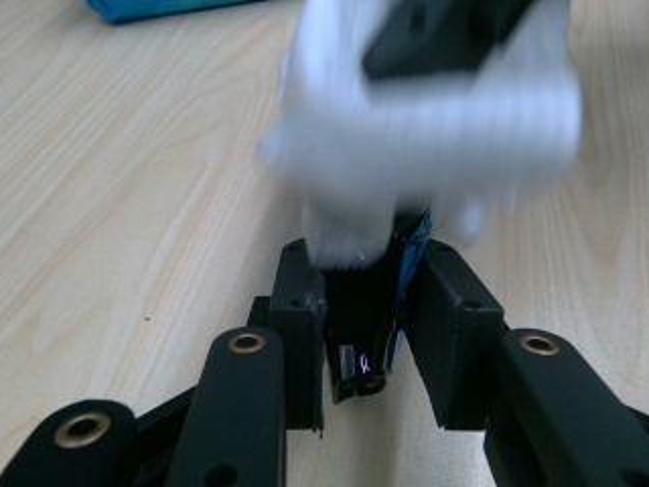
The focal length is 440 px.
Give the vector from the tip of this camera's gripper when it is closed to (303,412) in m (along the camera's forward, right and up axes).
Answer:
(-0.036, -0.014, -0.022)

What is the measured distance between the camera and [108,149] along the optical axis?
0.669 ft

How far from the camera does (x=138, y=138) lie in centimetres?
20.7

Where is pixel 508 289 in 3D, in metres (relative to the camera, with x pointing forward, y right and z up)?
(0.149, 0.062, -0.016)

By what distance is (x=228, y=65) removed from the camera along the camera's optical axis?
9.44 inches

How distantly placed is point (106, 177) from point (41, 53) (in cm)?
12.9

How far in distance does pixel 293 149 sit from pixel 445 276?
0.121ft

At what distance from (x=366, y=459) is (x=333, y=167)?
0.297 ft

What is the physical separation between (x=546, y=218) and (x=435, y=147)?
125 mm

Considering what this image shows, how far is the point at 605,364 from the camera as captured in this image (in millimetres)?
132

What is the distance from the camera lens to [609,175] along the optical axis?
6.99 inches

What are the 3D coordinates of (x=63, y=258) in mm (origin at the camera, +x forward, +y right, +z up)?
(168, -99, -6)

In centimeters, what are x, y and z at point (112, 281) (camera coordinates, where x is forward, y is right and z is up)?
(16.0, -7.7, -1.4)

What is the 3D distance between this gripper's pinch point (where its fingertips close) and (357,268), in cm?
3.2

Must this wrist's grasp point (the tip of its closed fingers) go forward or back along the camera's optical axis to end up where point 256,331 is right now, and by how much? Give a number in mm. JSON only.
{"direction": "back", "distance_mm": 41}

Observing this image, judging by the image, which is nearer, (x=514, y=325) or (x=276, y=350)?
(x=276, y=350)

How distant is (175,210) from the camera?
17.9 cm

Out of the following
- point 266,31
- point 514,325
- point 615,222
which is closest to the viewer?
point 514,325

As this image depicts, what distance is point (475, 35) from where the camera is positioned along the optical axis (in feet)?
0.24

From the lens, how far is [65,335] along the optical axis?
0.15 meters

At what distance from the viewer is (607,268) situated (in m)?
0.15

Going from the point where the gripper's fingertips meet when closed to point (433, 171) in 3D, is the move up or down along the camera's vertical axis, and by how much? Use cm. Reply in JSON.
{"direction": "up", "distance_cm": 1.8}

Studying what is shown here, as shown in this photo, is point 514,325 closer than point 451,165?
No

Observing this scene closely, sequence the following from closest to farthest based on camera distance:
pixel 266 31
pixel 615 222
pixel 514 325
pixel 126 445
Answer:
1. pixel 126 445
2. pixel 514 325
3. pixel 615 222
4. pixel 266 31

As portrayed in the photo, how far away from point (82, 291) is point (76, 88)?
5.31 inches

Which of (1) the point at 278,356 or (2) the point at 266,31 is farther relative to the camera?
(2) the point at 266,31

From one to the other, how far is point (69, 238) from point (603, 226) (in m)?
0.20
